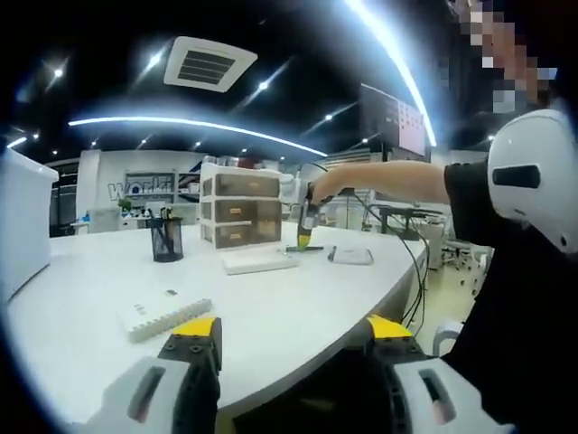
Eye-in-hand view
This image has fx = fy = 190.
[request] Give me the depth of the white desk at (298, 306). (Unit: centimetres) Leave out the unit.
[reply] 22
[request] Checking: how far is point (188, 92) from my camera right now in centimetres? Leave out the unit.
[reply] 219
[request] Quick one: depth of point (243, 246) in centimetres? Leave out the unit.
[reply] 52
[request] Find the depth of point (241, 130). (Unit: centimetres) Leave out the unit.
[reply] 374
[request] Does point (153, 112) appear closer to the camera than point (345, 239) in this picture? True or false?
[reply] False.
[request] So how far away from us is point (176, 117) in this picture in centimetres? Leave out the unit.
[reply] 285
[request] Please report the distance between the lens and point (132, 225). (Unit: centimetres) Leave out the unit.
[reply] 190
